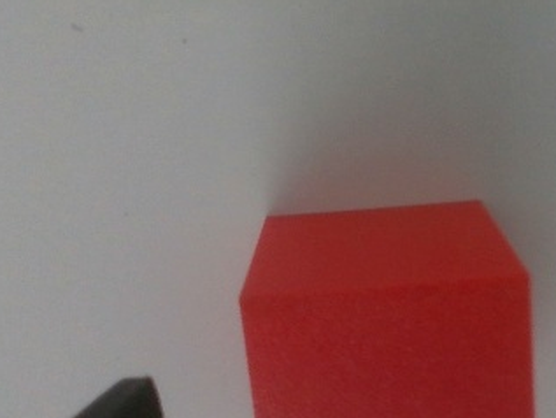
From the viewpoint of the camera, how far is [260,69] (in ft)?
0.558

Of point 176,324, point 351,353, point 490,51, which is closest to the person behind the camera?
point 351,353

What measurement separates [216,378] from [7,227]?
0.185 feet

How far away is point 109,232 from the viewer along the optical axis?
181 millimetres

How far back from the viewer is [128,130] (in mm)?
176

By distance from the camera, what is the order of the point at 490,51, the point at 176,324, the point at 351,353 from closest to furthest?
the point at 351,353 → the point at 490,51 → the point at 176,324

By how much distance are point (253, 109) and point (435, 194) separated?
43 millimetres

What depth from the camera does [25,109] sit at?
17.7 cm

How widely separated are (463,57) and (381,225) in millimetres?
40

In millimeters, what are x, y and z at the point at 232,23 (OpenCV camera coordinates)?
(-9, -38, 169)

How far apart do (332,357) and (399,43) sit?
7.3 centimetres

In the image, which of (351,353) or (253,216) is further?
(253,216)

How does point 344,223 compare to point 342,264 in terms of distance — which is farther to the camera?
point 344,223

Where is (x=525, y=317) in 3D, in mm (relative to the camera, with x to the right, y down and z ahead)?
(39, 17, 122)

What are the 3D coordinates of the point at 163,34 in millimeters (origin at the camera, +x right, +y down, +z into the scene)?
(-23, -36, 171)

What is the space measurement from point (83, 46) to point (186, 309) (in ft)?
0.198

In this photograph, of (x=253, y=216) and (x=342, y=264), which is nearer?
(x=342, y=264)

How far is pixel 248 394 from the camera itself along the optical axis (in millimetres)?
188

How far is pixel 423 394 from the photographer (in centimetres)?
12.6

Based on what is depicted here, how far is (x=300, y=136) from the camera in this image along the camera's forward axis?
0.566ft

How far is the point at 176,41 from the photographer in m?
0.171

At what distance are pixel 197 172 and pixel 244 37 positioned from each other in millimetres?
31

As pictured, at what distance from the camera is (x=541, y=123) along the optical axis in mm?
167
